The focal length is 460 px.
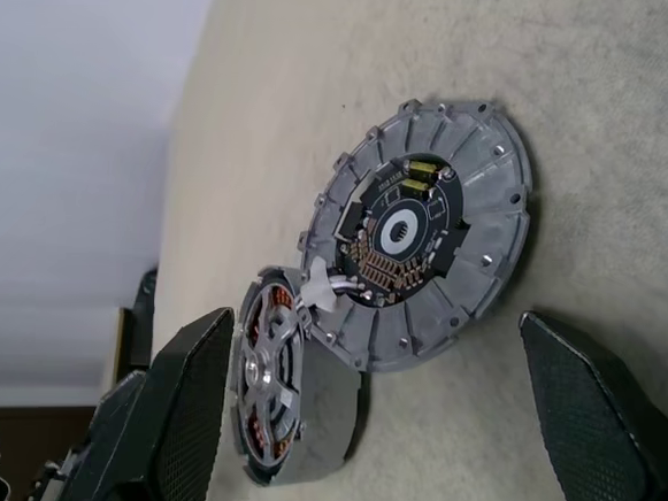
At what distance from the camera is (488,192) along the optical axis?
4.57 inches

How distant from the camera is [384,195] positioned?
14.9cm

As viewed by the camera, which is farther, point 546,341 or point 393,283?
point 393,283

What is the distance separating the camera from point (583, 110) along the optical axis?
0.108 metres

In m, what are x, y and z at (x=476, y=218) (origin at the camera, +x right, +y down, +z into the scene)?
(0.036, -0.008, 0.117)

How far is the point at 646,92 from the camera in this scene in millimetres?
96

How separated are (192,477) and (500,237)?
8.3 cm

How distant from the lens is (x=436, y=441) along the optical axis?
13.2cm

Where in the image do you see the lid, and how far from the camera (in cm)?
[428,233], 12.9 cm

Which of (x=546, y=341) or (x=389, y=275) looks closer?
(x=546, y=341)

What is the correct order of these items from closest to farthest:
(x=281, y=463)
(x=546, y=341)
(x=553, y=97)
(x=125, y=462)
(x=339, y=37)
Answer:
(x=125, y=462) < (x=546, y=341) < (x=553, y=97) < (x=281, y=463) < (x=339, y=37)

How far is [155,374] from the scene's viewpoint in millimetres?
74

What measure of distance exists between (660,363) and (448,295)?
0.045 meters

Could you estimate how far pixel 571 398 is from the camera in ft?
0.266

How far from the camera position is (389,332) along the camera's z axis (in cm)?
12.7

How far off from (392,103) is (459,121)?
54 mm

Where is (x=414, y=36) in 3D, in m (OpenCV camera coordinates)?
(0.031, -0.082, 0.174)

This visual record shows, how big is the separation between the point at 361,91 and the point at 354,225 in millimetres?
77
